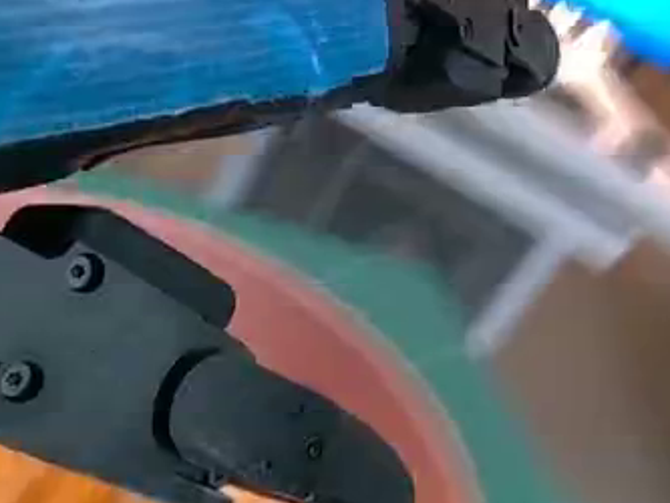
Between the spot at (347,224) and the spot at (588,151), what's closest to the camera?
Answer: the spot at (588,151)
Depth check: is the spot at (592,145) in front of the spot at (451,345) from the camera's point of view?
Answer: no
closer one? the spot at (165,51) / the spot at (463,210)
Answer: the spot at (165,51)
What distance is the spot at (174,208) from the camera at? Roughly is fine.
Answer: approximately 19 inches
